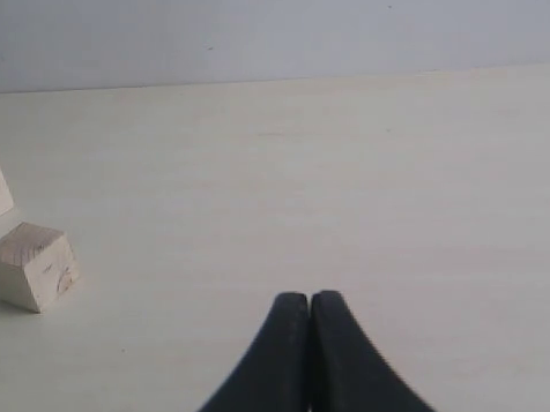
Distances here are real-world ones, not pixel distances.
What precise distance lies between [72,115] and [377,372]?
632 mm

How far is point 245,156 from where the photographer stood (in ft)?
1.80

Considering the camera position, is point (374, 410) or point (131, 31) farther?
point (131, 31)

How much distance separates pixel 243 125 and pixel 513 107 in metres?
0.29

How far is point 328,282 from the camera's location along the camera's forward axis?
39.8 cm

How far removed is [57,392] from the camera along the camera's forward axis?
13.56 inches

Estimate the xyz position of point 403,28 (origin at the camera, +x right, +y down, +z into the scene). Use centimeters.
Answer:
(14.7, -20.3, 63.7)

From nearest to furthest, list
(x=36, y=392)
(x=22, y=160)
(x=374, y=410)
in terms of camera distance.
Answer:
(x=374, y=410), (x=36, y=392), (x=22, y=160)

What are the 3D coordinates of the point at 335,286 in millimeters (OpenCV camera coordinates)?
(42, 56, 395)

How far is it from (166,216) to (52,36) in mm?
322

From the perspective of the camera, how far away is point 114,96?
691mm

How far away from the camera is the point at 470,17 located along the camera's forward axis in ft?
2.05

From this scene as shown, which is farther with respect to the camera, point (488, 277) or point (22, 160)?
point (22, 160)

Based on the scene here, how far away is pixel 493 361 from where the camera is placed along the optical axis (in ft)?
1.10

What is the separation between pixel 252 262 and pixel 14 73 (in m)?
0.45

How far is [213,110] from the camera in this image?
641mm

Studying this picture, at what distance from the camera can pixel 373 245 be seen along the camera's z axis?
1.399 feet

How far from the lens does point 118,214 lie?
487 mm

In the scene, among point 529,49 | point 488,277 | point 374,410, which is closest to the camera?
point 374,410

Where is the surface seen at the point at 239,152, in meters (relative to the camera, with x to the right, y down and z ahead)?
(-0.034, -0.052, 0.557)

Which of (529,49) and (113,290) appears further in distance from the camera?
(529,49)

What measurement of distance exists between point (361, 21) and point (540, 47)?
0.696 ft

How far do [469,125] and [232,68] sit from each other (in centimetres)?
28.5
